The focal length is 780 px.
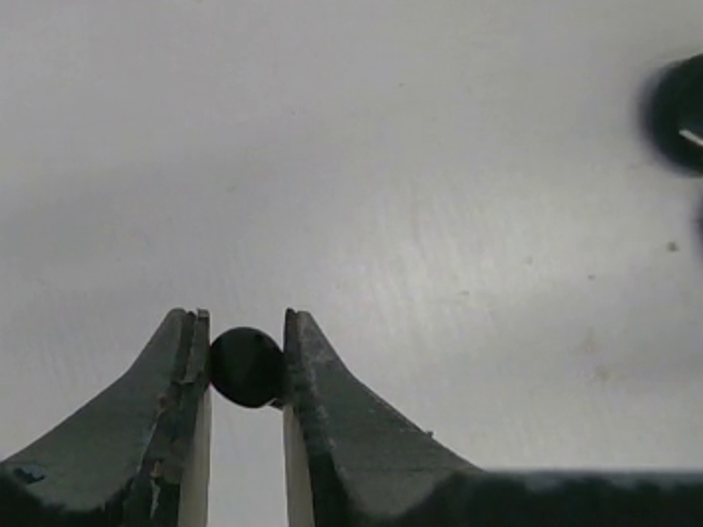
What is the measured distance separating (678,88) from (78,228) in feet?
0.83

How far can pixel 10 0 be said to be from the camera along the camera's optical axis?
0.32 m

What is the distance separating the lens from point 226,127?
1.073 feet

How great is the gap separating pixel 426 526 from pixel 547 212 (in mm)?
306

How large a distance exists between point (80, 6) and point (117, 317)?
137mm

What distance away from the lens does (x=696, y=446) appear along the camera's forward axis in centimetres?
34.2

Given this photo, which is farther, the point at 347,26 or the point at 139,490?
the point at 347,26

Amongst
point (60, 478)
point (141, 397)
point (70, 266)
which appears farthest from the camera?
point (70, 266)

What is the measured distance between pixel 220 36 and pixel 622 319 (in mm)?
207

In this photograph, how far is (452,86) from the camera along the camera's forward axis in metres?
0.33

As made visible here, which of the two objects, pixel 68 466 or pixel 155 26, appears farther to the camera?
pixel 155 26

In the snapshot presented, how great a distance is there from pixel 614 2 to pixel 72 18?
232 mm

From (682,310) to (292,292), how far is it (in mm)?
161

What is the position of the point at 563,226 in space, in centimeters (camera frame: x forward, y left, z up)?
(33.7, -8.7, 1.6)

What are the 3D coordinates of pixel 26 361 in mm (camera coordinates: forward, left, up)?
(322, 140, -43)

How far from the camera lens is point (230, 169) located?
12.89 inches

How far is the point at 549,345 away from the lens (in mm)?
337

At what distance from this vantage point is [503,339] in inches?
13.23

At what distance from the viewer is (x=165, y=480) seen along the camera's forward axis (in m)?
0.09

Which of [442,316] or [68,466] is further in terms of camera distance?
[442,316]

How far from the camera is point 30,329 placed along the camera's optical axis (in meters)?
0.32

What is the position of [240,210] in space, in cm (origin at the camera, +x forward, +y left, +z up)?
(32.8, 4.8, 2.2)

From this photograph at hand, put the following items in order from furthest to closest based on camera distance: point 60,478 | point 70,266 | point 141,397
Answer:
point 70,266 > point 141,397 > point 60,478
